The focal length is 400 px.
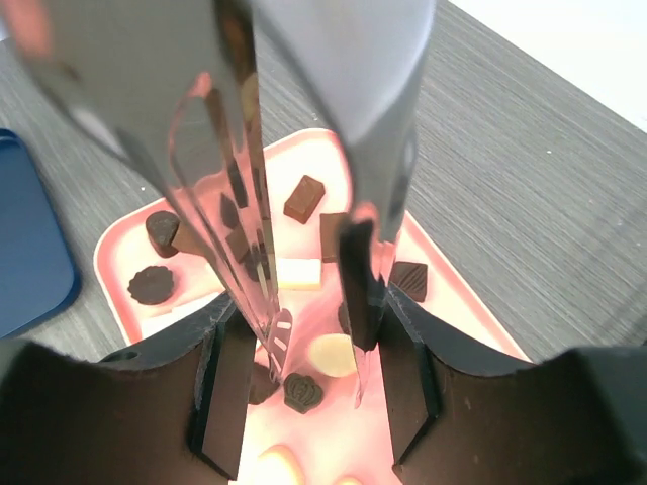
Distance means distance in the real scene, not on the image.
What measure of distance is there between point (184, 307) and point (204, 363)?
0.198m

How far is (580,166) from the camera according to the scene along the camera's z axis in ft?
1.140

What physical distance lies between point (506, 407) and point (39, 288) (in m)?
0.332

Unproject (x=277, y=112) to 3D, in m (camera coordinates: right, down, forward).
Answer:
(-0.043, -0.118, 0.361)

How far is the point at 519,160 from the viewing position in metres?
0.348

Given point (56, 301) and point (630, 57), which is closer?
point (56, 301)

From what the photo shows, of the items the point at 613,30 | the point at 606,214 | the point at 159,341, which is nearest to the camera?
the point at 159,341

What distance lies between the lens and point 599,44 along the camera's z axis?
1.253 ft

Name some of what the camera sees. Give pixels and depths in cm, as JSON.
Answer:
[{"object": "tray", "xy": [121, 253], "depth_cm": 29.7}]

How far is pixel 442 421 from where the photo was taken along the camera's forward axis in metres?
0.068

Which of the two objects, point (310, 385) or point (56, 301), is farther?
point (56, 301)

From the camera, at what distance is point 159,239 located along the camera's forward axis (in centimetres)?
28.7

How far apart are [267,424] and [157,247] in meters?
0.147

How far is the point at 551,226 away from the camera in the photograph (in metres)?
0.321

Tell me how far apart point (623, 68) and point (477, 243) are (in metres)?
0.245

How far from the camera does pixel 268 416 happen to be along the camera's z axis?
0.252m

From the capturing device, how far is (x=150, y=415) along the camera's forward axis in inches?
2.26

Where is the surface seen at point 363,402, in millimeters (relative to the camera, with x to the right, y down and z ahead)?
(25, 105, 258)
